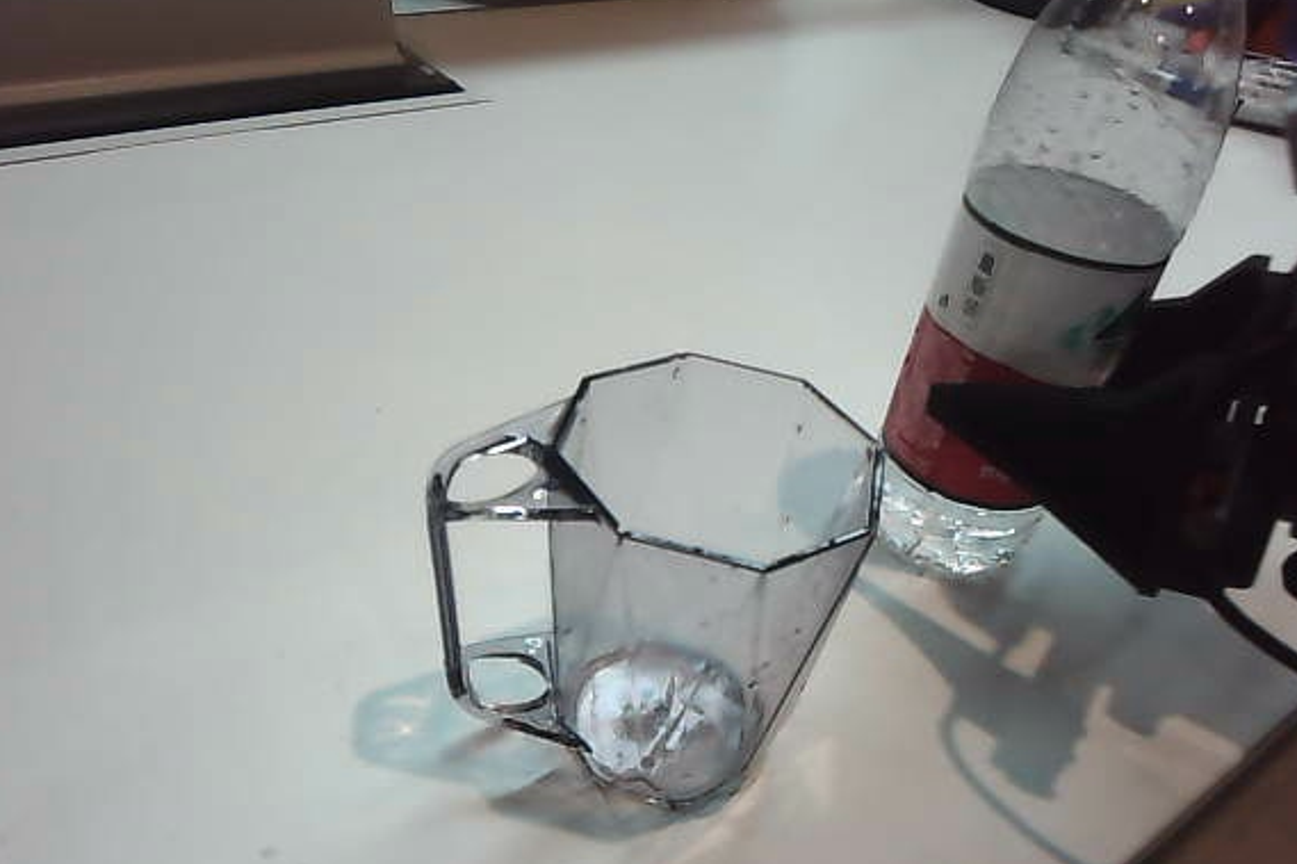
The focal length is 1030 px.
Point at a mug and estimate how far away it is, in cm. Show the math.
Pixel: (705, 491)
Opposite edges: (542, 735), (721, 361)
Size in the image = sqrt((721 - 542)**2 + (735 - 361)**2) = 415 px
Physical size ~ 11.2 cm
Distance = focal length * physical size / size in the image = 1030 * 11.2 / 415 = 27.8 cm
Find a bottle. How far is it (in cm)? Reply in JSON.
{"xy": [1115, 103], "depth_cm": 27.0}
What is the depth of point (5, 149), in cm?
51.9
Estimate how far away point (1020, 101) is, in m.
0.29
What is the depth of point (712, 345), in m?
0.47
